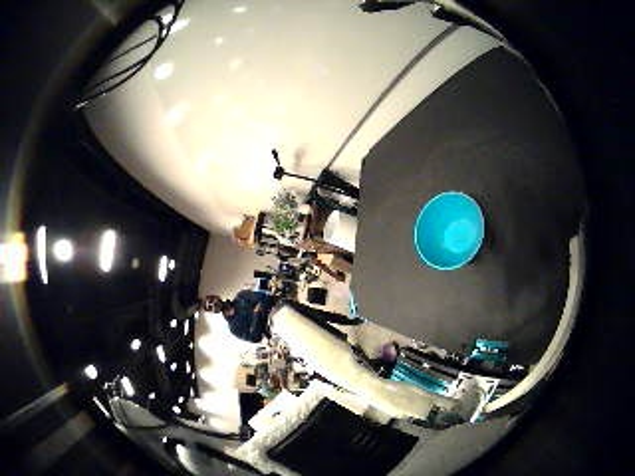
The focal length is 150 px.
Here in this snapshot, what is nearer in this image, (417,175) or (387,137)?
(417,175)

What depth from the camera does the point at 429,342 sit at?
0.280m

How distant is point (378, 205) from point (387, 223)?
0.129 m

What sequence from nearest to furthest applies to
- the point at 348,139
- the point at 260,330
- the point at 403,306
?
the point at 403,306 < the point at 348,139 < the point at 260,330

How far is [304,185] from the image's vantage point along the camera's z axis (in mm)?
1428

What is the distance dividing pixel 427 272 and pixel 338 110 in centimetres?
83.9

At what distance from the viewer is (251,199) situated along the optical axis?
1.914 meters

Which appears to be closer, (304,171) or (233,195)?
(304,171)

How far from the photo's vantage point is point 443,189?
363 millimetres

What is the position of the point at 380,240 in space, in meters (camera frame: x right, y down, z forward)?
(0.266, 0.024, 0.604)

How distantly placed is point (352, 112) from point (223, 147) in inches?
40.23

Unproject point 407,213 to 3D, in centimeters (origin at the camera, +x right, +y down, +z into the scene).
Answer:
(32.9, -7.9, 49.4)

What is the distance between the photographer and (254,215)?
2.473 m

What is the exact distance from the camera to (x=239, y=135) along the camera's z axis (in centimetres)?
90.2

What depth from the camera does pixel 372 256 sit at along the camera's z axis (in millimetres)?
625

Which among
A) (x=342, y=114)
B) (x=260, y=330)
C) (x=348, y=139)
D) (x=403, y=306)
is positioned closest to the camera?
(x=403, y=306)

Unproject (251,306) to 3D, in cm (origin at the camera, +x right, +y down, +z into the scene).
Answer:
(-60.9, 67.4, 130.0)

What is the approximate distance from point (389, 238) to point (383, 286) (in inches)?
7.11

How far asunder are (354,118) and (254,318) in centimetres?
167.0

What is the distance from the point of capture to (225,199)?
201.6 centimetres

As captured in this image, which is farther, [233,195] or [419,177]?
[233,195]

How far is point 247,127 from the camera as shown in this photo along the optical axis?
83.0 cm

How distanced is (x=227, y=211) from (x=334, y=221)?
211.4 cm
